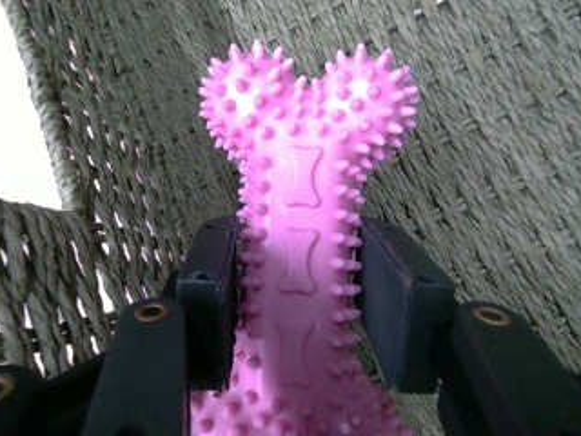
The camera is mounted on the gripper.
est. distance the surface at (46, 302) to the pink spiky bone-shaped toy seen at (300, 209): 61 mm.
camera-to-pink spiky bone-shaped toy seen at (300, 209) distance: 80 mm.
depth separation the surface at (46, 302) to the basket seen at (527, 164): 68 mm.
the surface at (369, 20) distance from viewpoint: 166 mm.
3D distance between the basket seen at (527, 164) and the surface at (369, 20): 83 mm.
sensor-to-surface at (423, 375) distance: 73 mm.
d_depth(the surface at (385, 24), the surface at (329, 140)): 82 mm.
